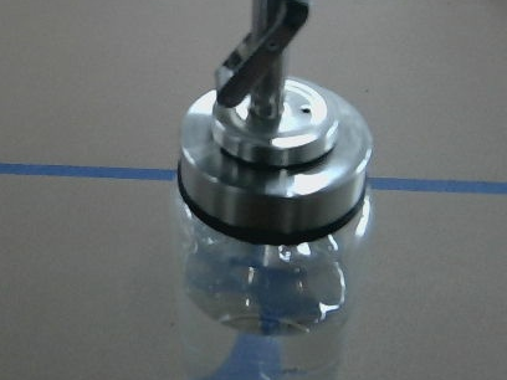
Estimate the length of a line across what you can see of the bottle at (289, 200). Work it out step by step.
Physical size ≈ 5.3 cm
Opposite edges: (175, 199), (369, 202)
Size in pixels = √((369 - 175)² + (202 - 199)²) = 194 px
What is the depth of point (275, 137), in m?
0.141
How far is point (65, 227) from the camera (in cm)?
34.9
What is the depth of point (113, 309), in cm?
30.5
